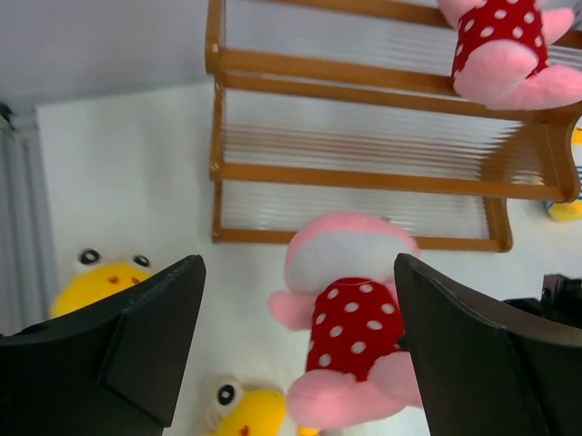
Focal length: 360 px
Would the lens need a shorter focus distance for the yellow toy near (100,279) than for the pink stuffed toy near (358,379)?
no

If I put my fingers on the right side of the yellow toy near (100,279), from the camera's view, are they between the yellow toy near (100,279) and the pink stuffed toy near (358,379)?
yes

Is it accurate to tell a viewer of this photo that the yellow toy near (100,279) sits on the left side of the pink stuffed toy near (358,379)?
yes

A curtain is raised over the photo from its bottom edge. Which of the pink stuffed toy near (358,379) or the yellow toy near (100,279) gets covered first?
the pink stuffed toy

